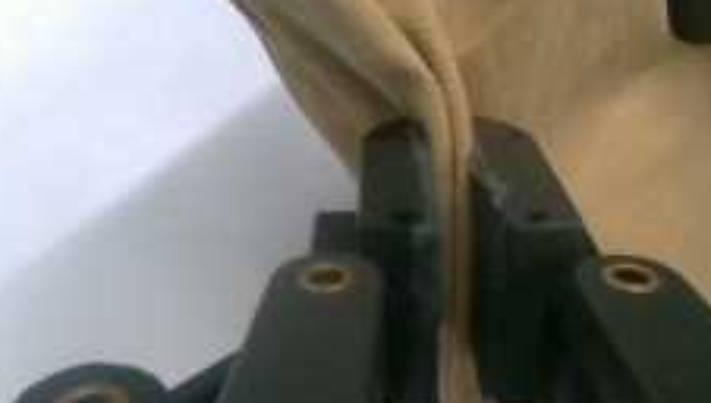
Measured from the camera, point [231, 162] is 0.207m away.
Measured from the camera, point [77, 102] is 0.210m away.
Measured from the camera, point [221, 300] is 0.183m away.
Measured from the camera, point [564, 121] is 0.136m away.
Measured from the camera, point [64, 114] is 0.207m away.
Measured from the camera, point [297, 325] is 0.069m away.
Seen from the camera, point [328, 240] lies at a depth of 0.091m.
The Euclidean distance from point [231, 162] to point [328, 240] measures 0.122m.
